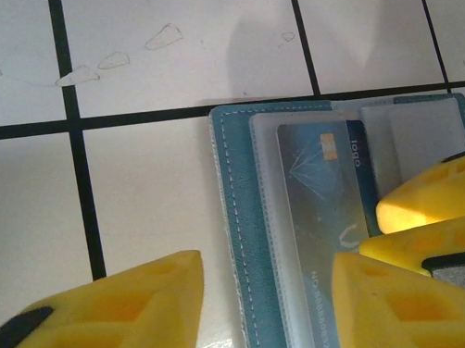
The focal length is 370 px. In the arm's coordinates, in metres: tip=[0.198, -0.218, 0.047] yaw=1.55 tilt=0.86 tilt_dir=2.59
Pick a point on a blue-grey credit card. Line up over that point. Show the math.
Blue-grey credit card: at (325, 156)
Spot straight below the gripper: (208, 259)
Offset right in the image ≈ 0.044 m
Offset up in the image ≈ 0.039 m
Image right, in the arm's axes = (cos(yaw), sin(yaw)) = (cos(1.55), sin(1.55)) = (0.021, 1.000)
Image up, in the arm's axes = (-sin(yaw), cos(yaw)) = (-1.000, 0.021)
Move = offset right × image right + offset up × image up = 0.044 × (0.021, 1.000) + 0.039 × (-1.000, 0.021) = (-0.038, 0.045) m
Target = tip + move = (0.198, -0.218) + (-0.038, 0.045) = (0.160, -0.173) m
Length of the move = √((-0.038)² + 0.045²) = 0.059 m
Lined up before moving (within 0.02 m)? 0.059 ≥ 0.02, so no
